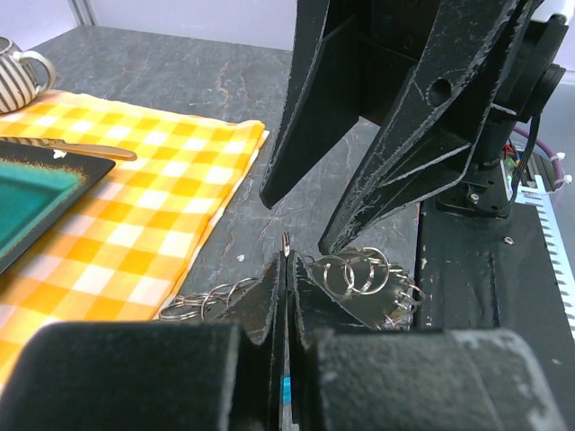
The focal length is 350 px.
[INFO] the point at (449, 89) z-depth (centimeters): 12.2
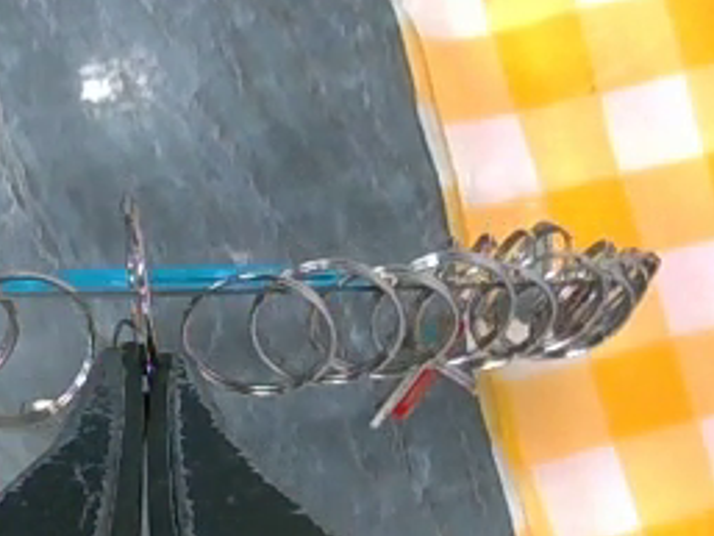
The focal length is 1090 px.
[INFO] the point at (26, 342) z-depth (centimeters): 30.6
